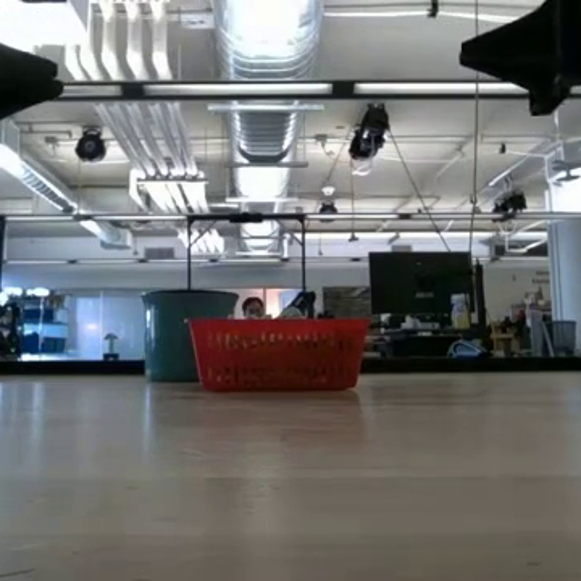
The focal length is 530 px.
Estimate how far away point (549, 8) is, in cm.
40.4
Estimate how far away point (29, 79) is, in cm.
42.3
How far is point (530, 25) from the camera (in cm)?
41.4
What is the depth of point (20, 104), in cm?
45.4
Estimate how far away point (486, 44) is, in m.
0.428
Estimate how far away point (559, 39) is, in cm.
39.2
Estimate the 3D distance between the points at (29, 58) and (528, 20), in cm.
39.5
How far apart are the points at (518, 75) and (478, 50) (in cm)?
4.4
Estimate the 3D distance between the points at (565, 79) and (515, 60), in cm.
9.5
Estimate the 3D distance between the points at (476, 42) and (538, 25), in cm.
4.5
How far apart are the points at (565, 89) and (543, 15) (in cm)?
9.5
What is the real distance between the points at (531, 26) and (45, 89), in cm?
40.3
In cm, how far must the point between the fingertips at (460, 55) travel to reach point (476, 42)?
1.7
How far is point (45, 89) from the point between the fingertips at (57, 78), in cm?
1.8
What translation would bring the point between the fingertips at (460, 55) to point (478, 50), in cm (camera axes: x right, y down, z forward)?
0.8, 0.3, -1.6
